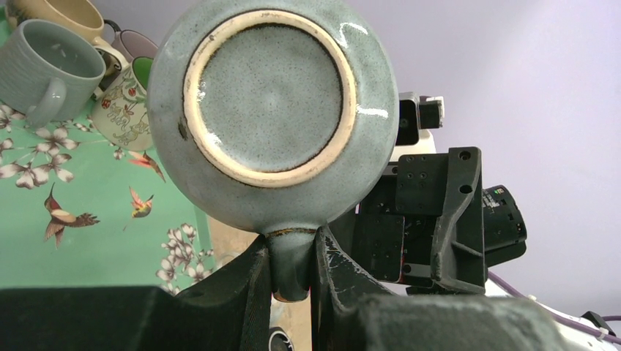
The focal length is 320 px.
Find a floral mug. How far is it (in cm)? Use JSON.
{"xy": [119, 109], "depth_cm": 44.5}
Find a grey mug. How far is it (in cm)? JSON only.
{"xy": [33, 69], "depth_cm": 35.4}
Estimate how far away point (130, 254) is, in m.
0.407
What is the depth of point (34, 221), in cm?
33.8
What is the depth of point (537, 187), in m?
0.665
